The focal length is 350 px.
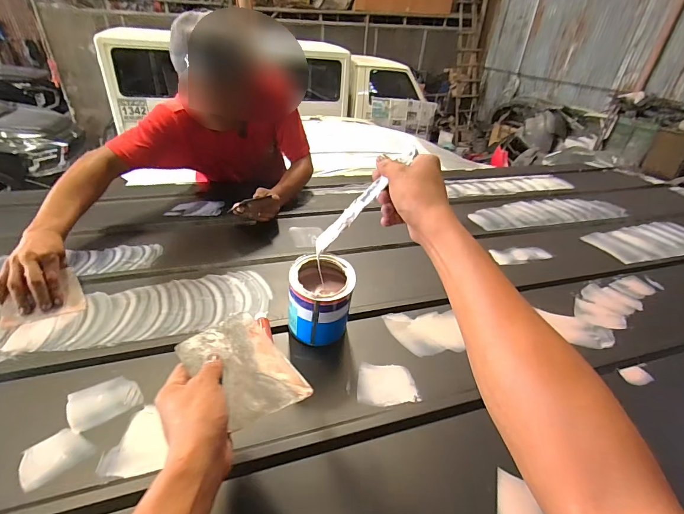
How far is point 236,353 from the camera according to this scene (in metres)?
0.41

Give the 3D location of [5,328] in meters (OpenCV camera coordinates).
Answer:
(-0.564, 0.121, 0.594)

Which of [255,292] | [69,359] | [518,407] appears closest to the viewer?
[518,407]

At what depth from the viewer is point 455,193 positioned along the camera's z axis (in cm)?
127.2

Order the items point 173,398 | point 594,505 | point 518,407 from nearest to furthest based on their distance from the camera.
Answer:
point 594,505, point 518,407, point 173,398

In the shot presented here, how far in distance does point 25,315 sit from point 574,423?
2.620 ft

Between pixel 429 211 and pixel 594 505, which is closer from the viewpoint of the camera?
pixel 594 505

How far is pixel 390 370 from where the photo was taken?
57.0cm

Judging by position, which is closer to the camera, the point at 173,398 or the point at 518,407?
the point at 518,407

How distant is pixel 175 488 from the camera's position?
0.26 metres

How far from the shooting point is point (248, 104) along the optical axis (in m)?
0.98

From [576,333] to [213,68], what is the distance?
990 mm

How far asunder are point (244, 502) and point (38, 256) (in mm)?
557

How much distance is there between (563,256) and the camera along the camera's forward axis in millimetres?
892

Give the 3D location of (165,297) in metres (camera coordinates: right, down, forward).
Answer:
(-0.340, 0.078, 0.681)

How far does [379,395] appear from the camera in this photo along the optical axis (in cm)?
53.1

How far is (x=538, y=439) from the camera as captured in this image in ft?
0.81

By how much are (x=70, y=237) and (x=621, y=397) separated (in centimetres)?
111.9

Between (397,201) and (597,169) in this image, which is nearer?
(397,201)

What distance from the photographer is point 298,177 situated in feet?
3.56

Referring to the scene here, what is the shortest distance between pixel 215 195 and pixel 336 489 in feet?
3.42

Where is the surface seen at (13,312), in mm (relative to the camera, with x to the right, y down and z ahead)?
(-565, 96, 609)

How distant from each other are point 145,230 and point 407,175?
2.549 ft
